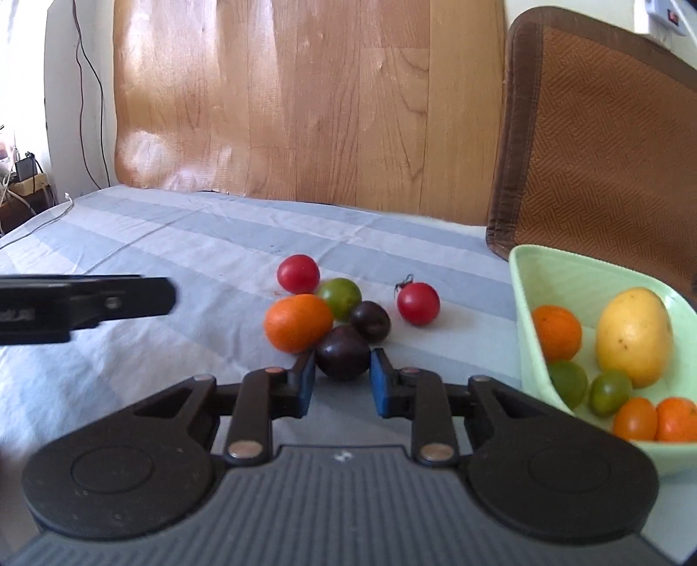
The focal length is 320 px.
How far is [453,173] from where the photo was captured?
37.3 centimetres

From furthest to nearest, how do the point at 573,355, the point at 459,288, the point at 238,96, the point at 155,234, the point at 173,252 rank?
1. the point at 238,96
2. the point at 155,234
3. the point at 173,252
4. the point at 459,288
5. the point at 573,355

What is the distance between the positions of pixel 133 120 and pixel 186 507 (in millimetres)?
758

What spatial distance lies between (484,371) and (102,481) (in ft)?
0.616

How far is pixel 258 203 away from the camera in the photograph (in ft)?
1.496

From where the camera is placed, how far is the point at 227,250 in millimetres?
301

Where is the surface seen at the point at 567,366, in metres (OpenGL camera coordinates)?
(0.117, -0.044, -0.133)

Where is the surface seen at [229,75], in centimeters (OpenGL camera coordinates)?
(-17.4, 32.3, -41.6)

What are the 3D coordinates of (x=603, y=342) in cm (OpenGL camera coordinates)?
(15.9, -3.8, -14.7)

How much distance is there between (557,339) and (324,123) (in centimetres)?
38.1

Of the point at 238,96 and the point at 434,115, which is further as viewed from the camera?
the point at 238,96

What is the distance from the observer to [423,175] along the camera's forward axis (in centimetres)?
39.0

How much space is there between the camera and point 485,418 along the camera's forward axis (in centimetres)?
6.8

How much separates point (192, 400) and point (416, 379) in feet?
0.211

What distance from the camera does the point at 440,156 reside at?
0.369 meters

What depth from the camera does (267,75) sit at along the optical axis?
0.397 meters

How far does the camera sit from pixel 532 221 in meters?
0.348

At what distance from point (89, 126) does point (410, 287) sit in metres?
0.850

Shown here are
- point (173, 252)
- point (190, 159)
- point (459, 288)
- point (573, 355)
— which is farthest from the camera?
point (190, 159)

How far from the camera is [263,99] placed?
0.418m

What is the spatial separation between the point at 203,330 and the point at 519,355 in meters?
0.207

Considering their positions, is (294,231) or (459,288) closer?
(459,288)

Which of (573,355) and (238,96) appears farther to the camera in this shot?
(238,96)
